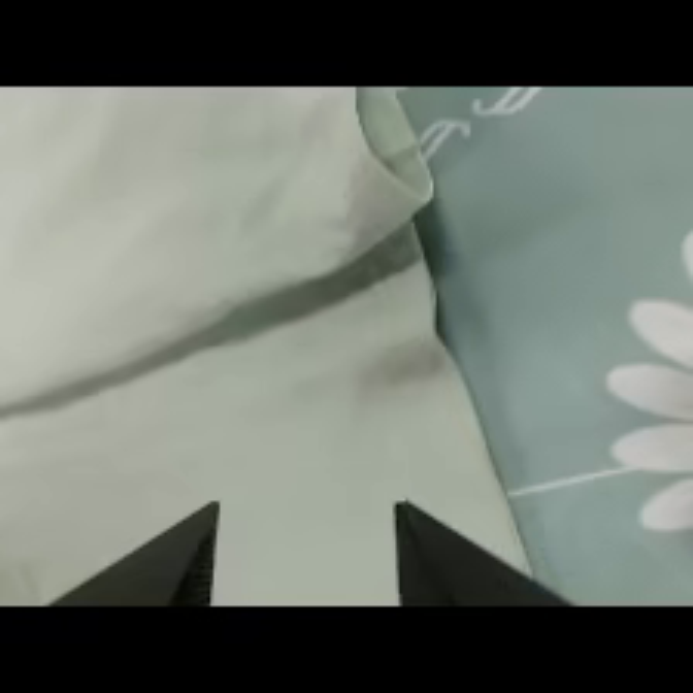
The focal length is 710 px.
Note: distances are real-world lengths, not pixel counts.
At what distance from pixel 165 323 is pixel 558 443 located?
0.568ft

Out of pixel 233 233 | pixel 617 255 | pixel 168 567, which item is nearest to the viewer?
pixel 168 567

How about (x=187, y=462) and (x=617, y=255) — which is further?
(x=187, y=462)

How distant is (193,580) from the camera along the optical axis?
0.163m

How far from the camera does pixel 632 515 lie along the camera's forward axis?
0.221m

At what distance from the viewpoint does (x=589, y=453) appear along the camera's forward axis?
0.225 metres

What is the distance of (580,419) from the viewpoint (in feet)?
0.735

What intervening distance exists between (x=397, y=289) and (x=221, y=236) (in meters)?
0.082

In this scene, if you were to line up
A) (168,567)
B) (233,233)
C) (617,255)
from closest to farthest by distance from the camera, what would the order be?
(168,567) < (617,255) < (233,233)

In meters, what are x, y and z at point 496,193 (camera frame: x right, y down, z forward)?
(0.061, -0.060, 0.222)

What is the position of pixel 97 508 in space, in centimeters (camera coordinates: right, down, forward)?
(-10.4, 6.3, 36.3)

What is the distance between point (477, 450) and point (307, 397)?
0.239ft

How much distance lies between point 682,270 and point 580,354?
0.120 feet

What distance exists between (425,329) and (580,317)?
0.174ft

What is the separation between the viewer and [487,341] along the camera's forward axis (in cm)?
23.6

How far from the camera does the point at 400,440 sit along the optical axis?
0.874 ft

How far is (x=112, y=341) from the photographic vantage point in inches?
13.05

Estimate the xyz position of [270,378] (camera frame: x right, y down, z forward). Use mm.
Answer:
(-13, -3, 295)

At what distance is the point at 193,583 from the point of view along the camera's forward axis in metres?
0.164

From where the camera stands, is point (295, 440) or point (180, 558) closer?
point (180, 558)

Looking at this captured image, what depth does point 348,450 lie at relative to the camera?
0.924ft

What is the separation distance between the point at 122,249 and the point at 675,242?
22.4cm
